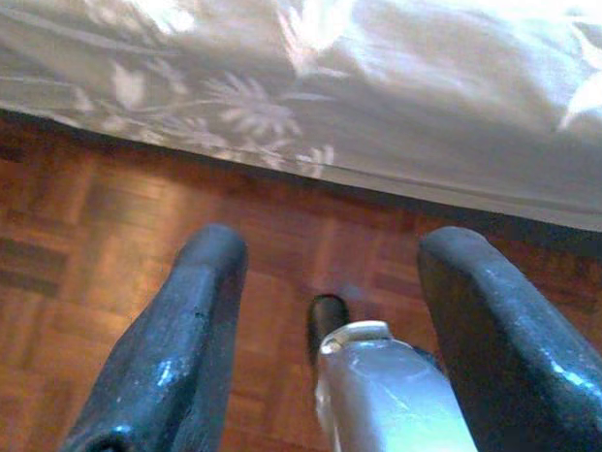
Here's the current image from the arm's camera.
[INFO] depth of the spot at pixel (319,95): 30.0 centimetres
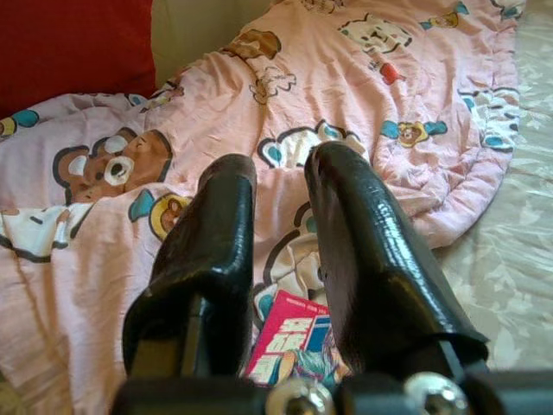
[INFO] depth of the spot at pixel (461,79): 72.9 centimetres
